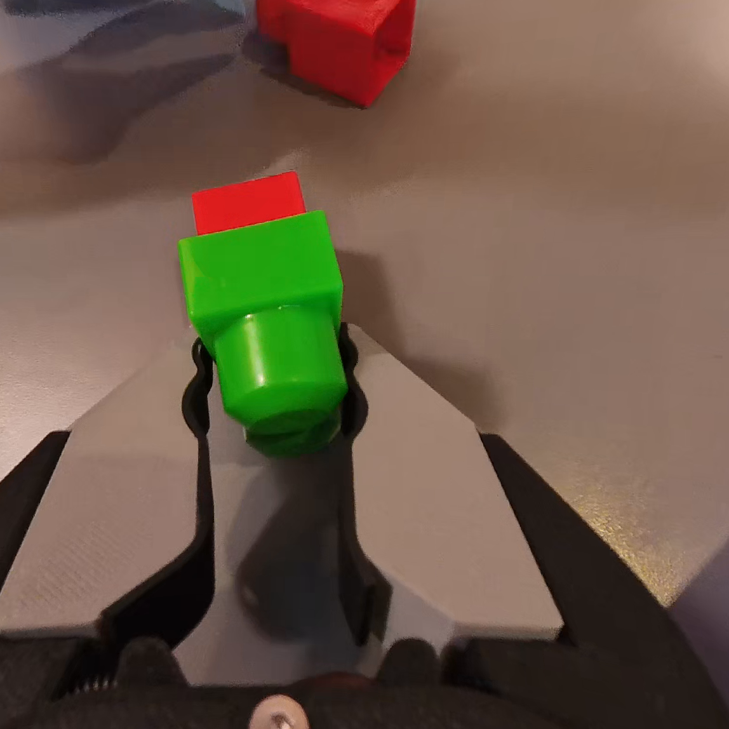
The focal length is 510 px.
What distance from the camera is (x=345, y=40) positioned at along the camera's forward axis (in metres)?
0.186

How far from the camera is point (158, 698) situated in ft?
0.157

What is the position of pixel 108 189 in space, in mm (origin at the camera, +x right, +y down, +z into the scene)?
(-103, -70, 191)

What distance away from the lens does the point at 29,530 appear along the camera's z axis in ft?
0.217

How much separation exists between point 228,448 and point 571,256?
130mm

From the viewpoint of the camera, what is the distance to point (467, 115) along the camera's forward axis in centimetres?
20.7

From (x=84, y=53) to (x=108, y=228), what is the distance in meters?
0.098

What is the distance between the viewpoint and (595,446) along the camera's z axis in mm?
163

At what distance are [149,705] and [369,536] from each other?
36mm

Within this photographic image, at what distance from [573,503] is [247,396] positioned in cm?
10.6

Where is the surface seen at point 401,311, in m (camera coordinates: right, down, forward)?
(0.010, -0.018, 0.177)

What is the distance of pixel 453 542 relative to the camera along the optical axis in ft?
0.249

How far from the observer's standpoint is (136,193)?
0.190m

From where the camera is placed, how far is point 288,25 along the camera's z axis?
19.3 centimetres

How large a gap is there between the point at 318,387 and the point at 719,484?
126mm

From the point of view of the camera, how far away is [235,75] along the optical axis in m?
0.213

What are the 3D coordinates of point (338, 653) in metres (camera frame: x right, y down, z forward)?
(-0.008, 0.079, 0.139)
